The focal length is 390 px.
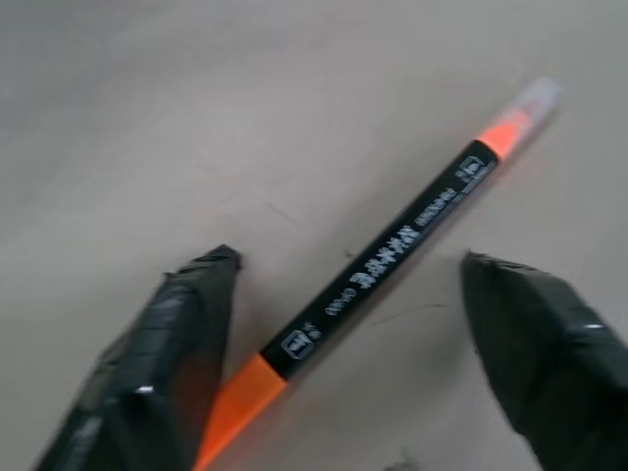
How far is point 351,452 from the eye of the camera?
0.09 metres

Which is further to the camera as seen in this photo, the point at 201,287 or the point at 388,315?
the point at 388,315

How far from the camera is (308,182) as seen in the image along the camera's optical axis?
0.11m

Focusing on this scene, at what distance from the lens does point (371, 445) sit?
0.09 metres

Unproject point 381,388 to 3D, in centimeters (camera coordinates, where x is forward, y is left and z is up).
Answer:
(9.5, -1.8, -3.7)

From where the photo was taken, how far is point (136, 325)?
6.3 cm

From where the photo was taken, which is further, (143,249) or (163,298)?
(143,249)

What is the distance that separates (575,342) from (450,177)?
0.06 meters

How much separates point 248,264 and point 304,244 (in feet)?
0.05

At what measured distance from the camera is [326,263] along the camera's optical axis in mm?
106

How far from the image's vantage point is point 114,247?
10.5 cm

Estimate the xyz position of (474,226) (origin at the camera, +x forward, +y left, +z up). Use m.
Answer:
(0.109, -0.047, 0.003)

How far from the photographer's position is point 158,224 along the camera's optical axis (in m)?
0.11

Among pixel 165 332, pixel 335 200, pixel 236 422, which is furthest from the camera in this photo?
pixel 335 200

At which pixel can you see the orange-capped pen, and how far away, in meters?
(383,265), 0.099 meters

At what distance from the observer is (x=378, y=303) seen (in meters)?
0.10

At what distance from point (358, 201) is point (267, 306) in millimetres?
39

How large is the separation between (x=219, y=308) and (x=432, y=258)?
6.0cm
